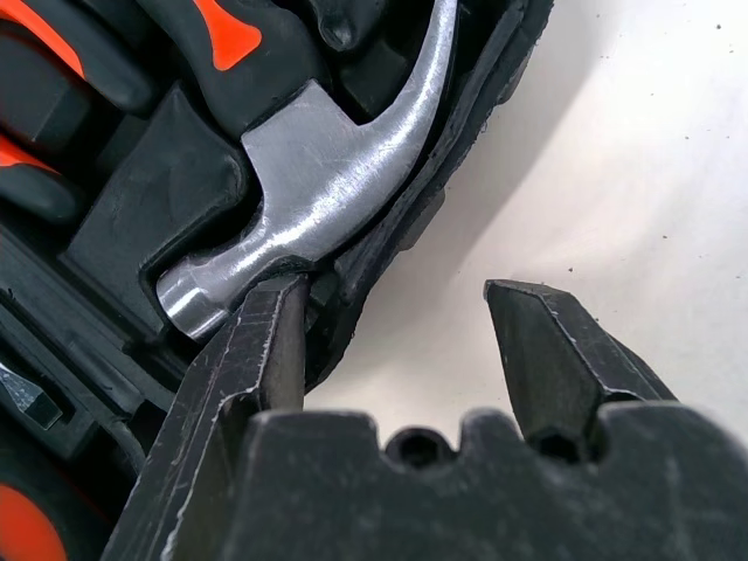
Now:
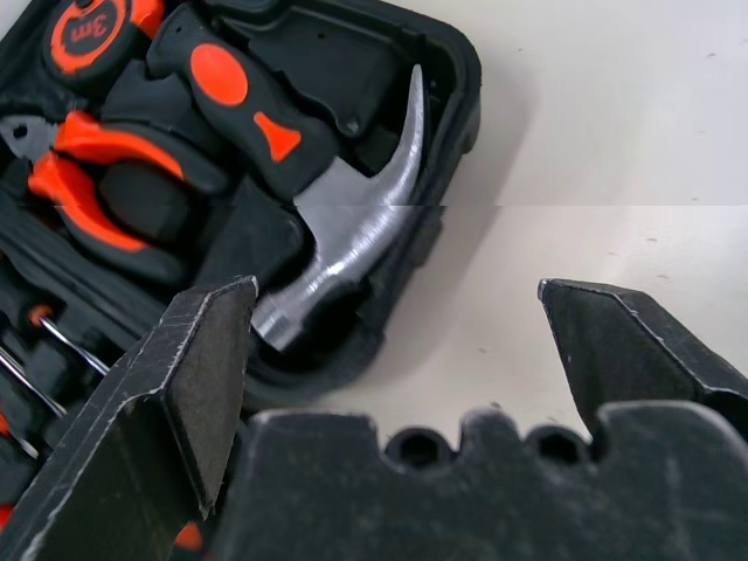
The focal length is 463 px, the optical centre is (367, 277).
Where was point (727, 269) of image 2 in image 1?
[681, 318]
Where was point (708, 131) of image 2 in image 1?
[691, 129]
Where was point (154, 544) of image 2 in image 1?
on the gripper
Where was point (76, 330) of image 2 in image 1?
out of view
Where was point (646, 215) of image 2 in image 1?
[597, 235]
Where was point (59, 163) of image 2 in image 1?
out of view
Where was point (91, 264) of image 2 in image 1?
out of view
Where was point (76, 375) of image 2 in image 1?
out of view
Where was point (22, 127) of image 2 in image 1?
out of view
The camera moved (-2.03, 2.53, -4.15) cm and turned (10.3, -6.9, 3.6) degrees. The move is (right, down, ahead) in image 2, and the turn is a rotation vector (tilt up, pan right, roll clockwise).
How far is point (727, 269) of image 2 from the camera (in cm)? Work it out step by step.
In image 1: (681, 318)
Lens distortion: small
Corrected for the turn = (681, 318) rotated by (-10.3, 6.9, -3.6) degrees = (787, 388)
Shift in y = 388 − 269 = 119 px
Pixels from centre = 388 − 277 = 111 px
Depth = (focal length × move down − pixels from centre × move ahead) / shift = (463 × 2.53 − 111 × (-4.15)) / 119 = (1171.39 − (-460.65)) / 119 = 1632.04 / 119 = 13.7 cm
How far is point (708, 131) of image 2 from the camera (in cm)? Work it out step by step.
In image 1: (691, 129)
Lens distortion: small
Corrected for the turn = (691, 129) rotated by (-10.3, 6.9, -3.6) degrees = (756, 185)
Shift in y = 185 − 131 = 54 px
Pixels from centre = 185 − 277 = -92 px
Depth = (focal length × move down − pixels from centre × move ahead) / shift = (463 × 2.53 − (-92) × (-4.15)) / 54 = (1171.39 − 381.8) / 54 = 789.59 / 54 = 14.6 cm
